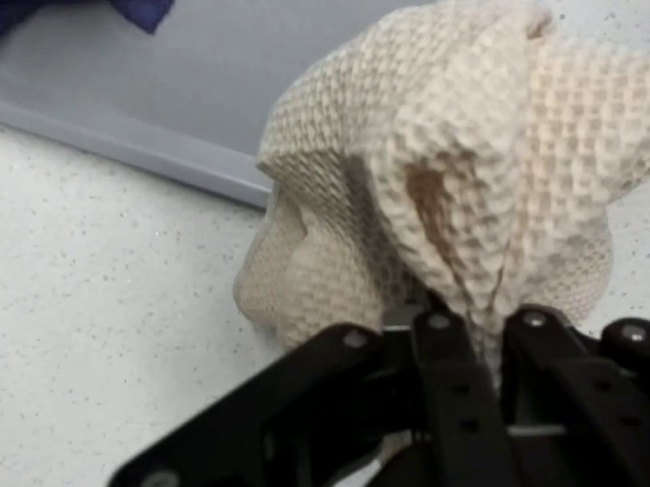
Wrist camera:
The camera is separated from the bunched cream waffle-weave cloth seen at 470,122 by 122 mm.
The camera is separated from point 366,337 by 123 mm.
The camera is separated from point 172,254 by 347 mm.
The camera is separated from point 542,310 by 134 mm.
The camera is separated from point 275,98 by 307 mm.
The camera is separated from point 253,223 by 333 mm.
